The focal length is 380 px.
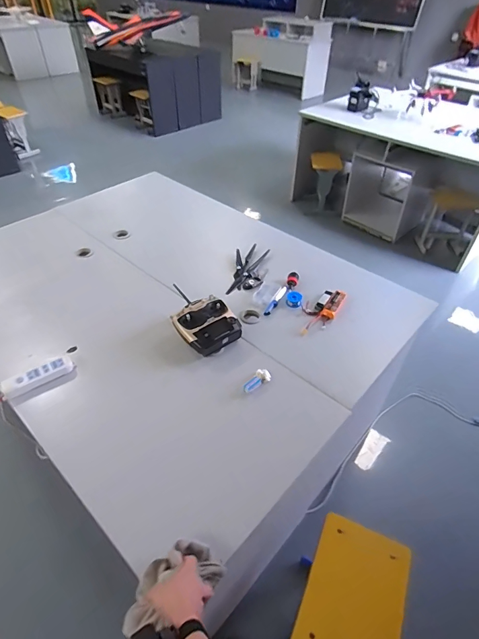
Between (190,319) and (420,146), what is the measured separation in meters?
2.157

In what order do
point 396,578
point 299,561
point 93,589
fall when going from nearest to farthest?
point 396,578 < point 299,561 < point 93,589

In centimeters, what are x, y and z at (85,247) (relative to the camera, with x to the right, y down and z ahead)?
(-61.7, -29.0, 150.5)

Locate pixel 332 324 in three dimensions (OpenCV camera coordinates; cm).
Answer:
(29.9, 1.6, 121.4)

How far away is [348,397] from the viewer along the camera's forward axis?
1043 mm

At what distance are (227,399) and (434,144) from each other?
2.316 m

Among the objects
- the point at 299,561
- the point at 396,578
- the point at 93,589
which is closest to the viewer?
the point at 396,578

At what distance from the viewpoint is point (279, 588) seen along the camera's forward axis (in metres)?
1.335

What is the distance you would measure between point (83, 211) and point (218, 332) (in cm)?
117.4

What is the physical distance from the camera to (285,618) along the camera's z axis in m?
1.242

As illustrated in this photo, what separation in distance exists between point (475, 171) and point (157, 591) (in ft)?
8.907

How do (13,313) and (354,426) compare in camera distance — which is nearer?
(13,313)

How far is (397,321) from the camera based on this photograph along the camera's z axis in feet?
3.946

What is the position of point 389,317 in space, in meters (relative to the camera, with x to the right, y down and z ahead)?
(0.486, -0.005, 1.218)

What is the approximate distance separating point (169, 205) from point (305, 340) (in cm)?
108.4

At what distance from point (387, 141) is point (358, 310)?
5.925 feet

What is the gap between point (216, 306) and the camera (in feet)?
3.801

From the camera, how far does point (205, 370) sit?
1.082 meters

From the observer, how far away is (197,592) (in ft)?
2.082

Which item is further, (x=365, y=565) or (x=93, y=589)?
(x=93, y=589)

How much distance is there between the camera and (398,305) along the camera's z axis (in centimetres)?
124.2

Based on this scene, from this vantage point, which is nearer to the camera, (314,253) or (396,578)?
(396,578)

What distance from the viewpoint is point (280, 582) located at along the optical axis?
4.417 feet
